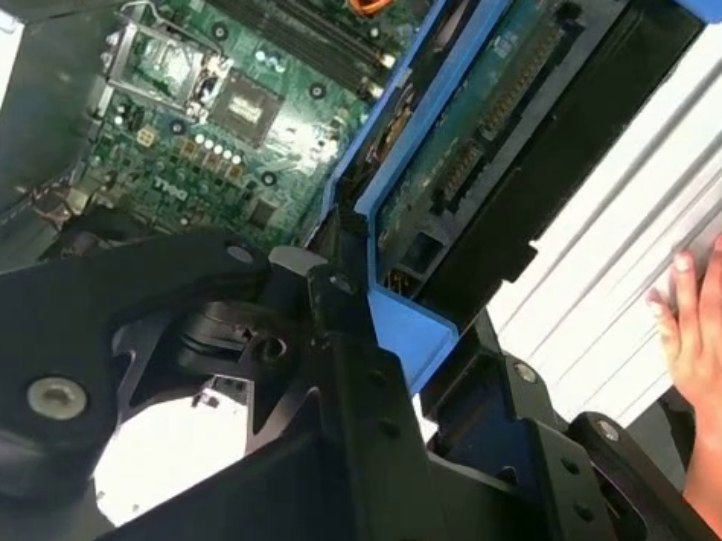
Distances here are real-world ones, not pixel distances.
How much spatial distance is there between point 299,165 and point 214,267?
362mm

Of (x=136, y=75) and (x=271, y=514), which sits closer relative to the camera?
(x=271, y=514)

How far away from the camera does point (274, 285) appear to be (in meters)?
0.12

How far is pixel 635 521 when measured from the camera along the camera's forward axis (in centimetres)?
10.5

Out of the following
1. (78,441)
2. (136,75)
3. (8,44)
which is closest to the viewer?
(78,441)

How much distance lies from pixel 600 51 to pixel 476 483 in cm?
7.7

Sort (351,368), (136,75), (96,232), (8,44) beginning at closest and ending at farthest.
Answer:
(351,368), (8,44), (96,232), (136,75)

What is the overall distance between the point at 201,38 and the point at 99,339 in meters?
0.38

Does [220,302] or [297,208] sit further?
[297,208]

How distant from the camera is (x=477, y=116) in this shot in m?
0.12

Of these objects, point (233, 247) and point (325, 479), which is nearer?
point (325, 479)

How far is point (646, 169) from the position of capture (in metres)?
0.47

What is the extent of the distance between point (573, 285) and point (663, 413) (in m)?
0.59

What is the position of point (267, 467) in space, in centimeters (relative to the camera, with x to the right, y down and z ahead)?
(-1.2, 2.6, 7.8)

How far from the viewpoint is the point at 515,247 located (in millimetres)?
126

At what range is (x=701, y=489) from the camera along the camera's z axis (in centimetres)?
58.4

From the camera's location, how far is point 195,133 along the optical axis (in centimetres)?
44.7

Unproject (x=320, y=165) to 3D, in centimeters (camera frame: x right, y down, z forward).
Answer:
(-3.0, -7.9, 45.9)

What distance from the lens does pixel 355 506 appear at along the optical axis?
68 millimetres

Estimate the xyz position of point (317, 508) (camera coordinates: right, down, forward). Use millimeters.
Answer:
(-6, 30, 76)

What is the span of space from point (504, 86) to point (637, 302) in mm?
465

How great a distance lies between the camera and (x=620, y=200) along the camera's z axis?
1.589 ft
